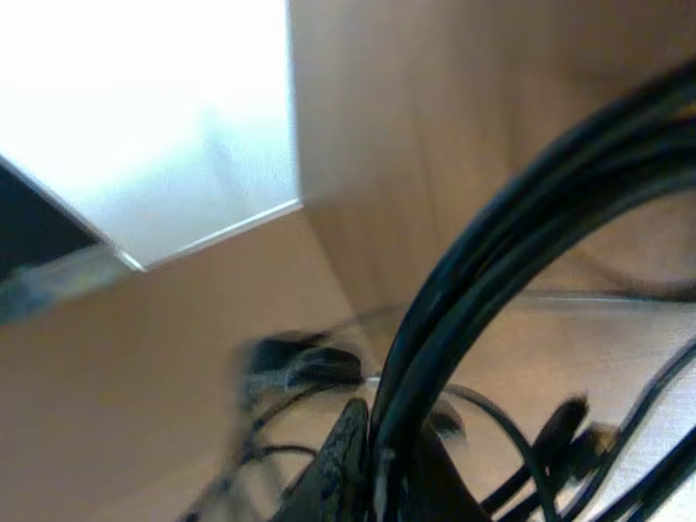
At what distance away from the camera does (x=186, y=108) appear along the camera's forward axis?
0.65 m

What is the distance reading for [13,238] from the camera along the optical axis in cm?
84.7

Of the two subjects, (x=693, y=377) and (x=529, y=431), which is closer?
(x=693, y=377)

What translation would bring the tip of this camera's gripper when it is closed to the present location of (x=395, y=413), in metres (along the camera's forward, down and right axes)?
(-0.011, -0.007, 0.001)

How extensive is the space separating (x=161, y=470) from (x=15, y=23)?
0.76 meters

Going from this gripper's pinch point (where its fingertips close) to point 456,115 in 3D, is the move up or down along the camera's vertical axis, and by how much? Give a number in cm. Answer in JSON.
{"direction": "up", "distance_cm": 12.7}

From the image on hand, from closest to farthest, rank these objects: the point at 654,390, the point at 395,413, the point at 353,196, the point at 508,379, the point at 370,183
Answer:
the point at 395,413 < the point at 654,390 < the point at 508,379 < the point at 370,183 < the point at 353,196

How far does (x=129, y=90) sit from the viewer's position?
1.927 ft

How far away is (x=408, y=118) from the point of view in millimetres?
363

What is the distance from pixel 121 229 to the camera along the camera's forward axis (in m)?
0.87

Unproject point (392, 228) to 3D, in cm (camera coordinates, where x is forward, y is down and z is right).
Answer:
(50.7, -3.5, 4.9)

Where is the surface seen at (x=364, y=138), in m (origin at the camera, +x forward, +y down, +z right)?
(0.470, -0.122, 0.018)

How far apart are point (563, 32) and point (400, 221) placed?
291 millimetres

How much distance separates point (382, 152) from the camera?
1.456ft

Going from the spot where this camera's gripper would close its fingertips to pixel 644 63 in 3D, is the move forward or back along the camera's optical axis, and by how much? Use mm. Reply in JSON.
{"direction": "forward", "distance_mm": 67}

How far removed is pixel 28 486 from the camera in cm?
91.7

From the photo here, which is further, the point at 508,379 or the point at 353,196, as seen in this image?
the point at 353,196

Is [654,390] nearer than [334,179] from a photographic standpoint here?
Yes

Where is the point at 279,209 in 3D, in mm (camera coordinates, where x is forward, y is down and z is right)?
(1062, -115, -150)

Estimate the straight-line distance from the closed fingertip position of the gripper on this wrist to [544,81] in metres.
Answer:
0.19

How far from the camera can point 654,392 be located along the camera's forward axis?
22.5cm

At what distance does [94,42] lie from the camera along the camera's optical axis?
1.671 feet

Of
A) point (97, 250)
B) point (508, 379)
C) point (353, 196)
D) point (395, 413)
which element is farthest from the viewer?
point (97, 250)

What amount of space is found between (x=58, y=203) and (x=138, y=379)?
0.39 m

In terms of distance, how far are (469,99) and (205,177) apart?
64.1 centimetres

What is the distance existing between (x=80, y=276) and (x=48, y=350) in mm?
158

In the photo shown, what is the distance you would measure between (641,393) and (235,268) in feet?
2.89
